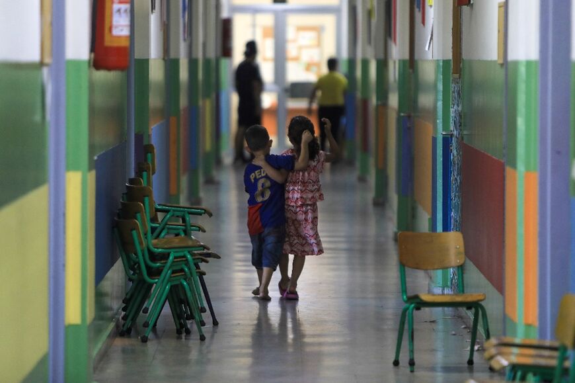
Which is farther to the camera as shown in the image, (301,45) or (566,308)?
(301,45)

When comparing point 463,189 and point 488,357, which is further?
point 463,189

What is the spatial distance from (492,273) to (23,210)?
383 centimetres

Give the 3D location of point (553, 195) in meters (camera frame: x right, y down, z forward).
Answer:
(1.16, 0.02, 9.70)

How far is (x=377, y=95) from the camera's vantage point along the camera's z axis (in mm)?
25281

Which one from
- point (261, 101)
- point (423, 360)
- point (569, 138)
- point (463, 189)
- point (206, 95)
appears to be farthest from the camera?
point (261, 101)

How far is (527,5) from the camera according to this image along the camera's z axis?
9789mm

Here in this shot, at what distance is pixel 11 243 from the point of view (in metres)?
8.44

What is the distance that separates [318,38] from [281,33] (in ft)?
2.86

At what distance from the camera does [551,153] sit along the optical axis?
9672 millimetres

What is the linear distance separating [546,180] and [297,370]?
2.08m

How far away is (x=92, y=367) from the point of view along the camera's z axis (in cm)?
1079

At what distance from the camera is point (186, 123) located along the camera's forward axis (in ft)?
79.3

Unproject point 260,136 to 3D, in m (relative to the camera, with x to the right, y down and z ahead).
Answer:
(-0.17, -0.34, 14.02)

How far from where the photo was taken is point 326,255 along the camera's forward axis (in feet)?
61.6

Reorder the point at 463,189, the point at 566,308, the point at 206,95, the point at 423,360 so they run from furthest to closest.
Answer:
1. the point at 206,95
2. the point at 463,189
3. the point at 423,360
4. the point at 566,308

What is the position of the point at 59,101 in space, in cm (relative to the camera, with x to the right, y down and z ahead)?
(-103, -41, 1008)

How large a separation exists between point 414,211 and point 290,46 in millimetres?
21531

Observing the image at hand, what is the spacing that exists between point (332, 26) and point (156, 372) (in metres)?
29.4

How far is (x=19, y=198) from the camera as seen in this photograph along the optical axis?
345 inches

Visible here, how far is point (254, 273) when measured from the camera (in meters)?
16.9

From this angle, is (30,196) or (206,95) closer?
(30,196)

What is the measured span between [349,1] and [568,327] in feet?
95.3
